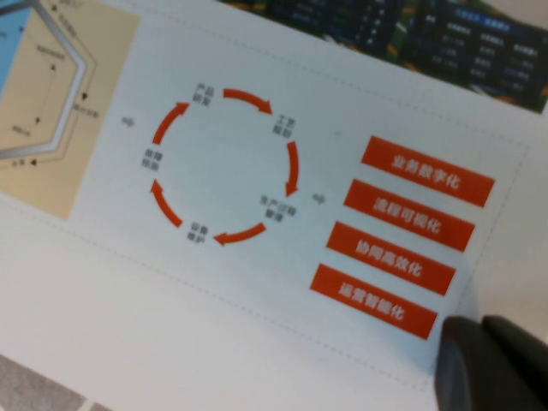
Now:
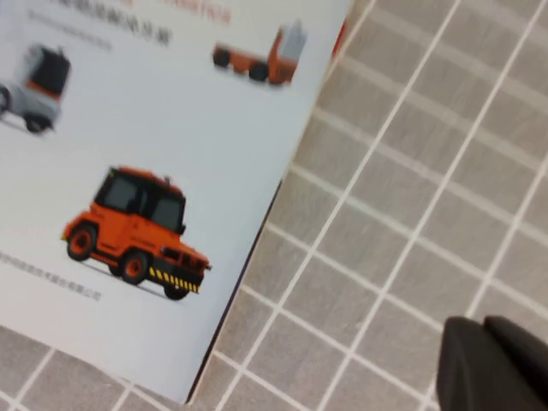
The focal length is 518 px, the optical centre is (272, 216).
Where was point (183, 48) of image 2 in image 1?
out of view
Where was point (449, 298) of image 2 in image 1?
out of view
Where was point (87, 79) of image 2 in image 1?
out of view
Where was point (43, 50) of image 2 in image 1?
out of view
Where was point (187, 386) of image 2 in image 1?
out of view
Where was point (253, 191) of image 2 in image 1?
out of view
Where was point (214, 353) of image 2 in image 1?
out of view
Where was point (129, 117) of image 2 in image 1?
out of view
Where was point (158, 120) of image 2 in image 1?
out of view
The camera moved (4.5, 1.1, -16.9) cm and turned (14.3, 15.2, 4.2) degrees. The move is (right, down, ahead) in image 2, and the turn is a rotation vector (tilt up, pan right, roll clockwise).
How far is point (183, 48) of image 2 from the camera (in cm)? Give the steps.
Match in image 1: out of view, so can't triangulate
Depth by eye: about 33.2 cm
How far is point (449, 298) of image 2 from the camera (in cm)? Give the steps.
Match in image 1: out of view, so can't triangulate
Depth by eye: about 30.7 cm
